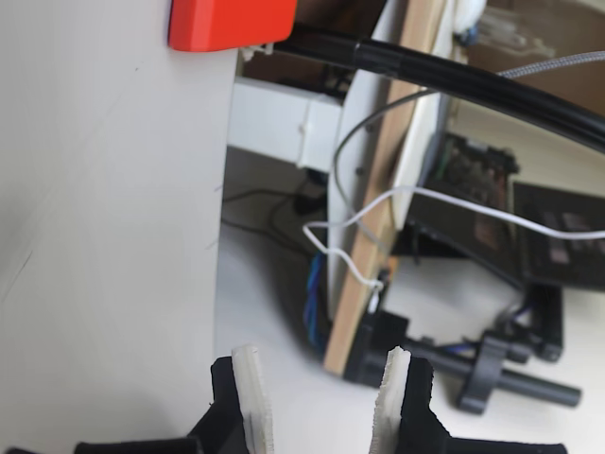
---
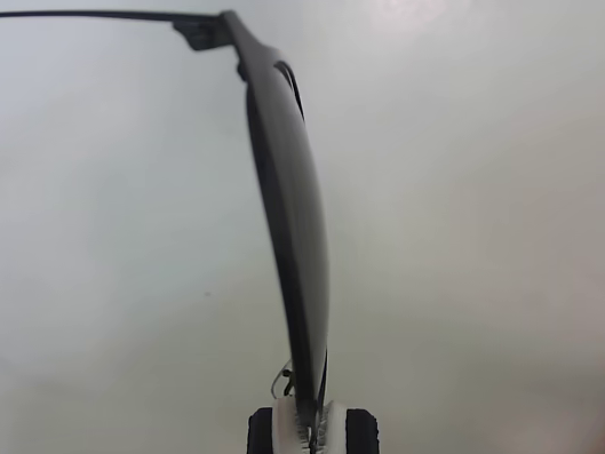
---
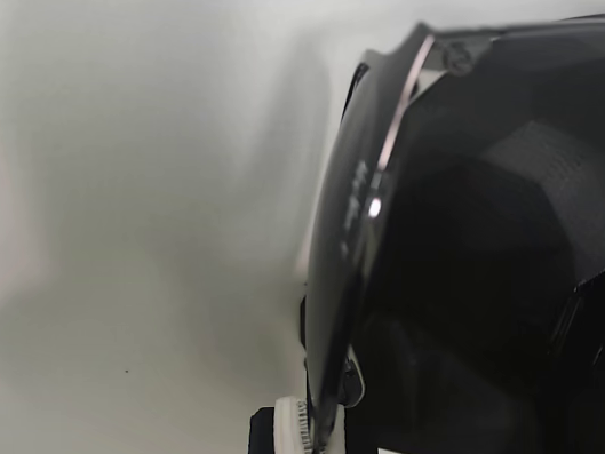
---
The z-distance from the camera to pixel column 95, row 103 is twelve centimetres.
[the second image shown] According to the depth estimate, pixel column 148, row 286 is twenty-one centimetres from the camera.
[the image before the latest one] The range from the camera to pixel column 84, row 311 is twenty-one centimetres.
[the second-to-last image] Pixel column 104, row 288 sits twenty-one centimetres from the camera.
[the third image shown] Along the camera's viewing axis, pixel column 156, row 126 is thirteen centimetres out.
